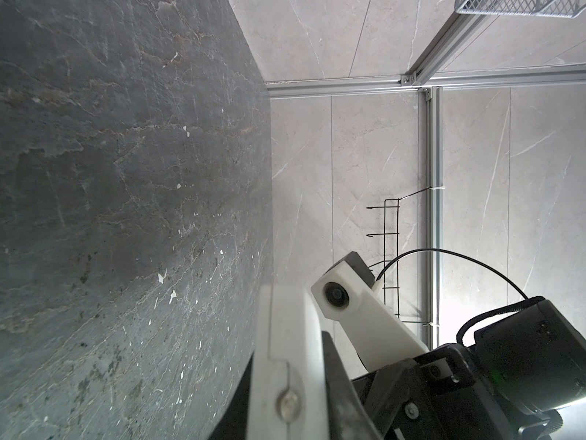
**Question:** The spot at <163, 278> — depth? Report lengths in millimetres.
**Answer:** about 205 millimetres

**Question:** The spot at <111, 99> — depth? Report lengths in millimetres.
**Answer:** about 150 millimetres

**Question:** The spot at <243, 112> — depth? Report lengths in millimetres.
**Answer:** about 420 millimetres

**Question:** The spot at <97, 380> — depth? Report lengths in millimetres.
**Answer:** about 144 millimetres

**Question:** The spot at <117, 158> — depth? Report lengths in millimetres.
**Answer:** about 155 millimetres

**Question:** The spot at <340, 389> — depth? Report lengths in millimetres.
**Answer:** about 66 millimetres

